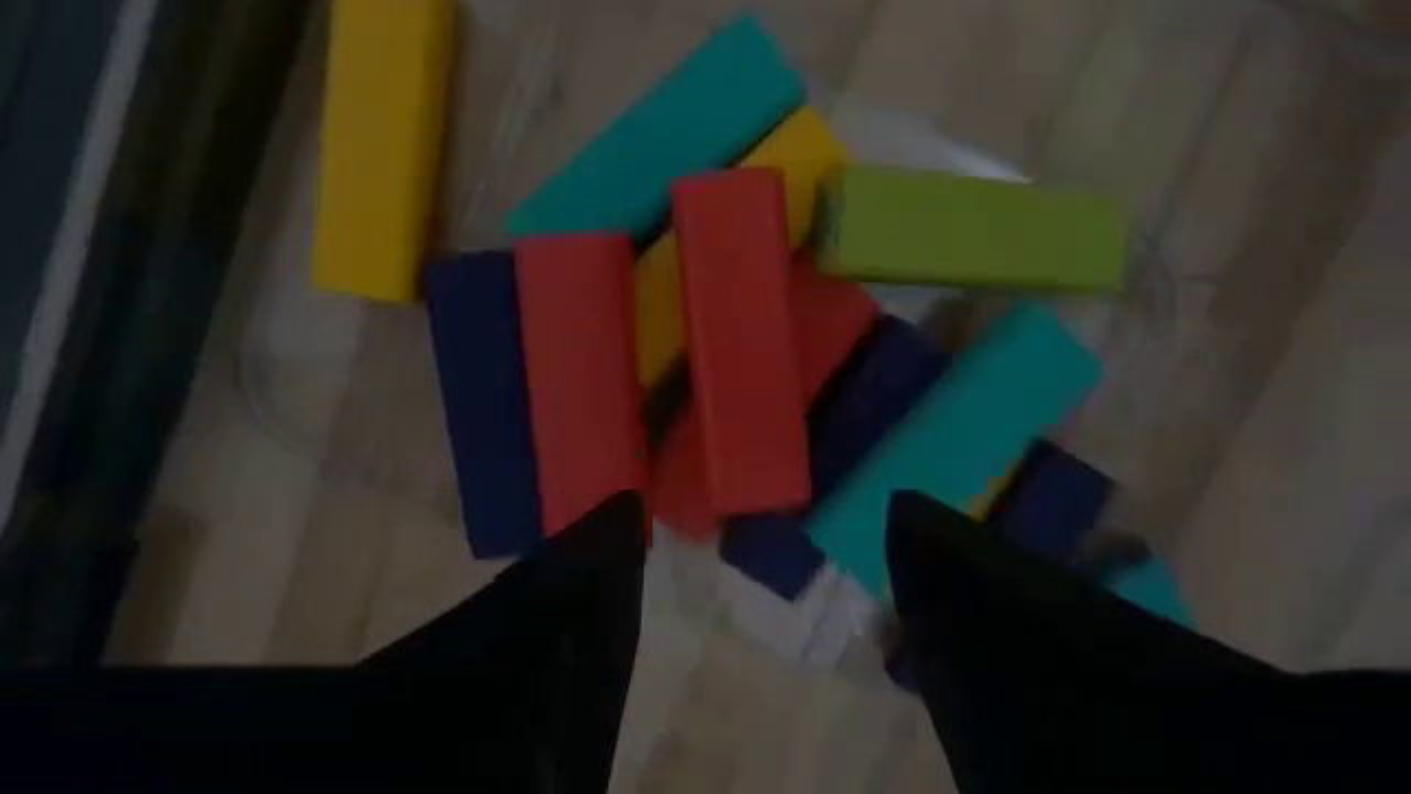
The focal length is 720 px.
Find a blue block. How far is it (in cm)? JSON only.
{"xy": [472, 301], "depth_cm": 15.6}
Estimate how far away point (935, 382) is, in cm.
16.6
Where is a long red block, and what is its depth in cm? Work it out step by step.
Location: (569, 265)
Endpoints: (529, 387), (635, 379)
Apparent size = √((635 - 529)² + (387 - 379)²) = 106 px
Physical size ≈ 2.3 cm
Depth = focal length · physical size / apparent size = 720 · 2.3 / 106 = 15.6 cm
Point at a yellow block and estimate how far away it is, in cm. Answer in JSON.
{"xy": [393, 34], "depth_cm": 15.7}
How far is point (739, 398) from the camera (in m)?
0.16
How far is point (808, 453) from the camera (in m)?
0.16
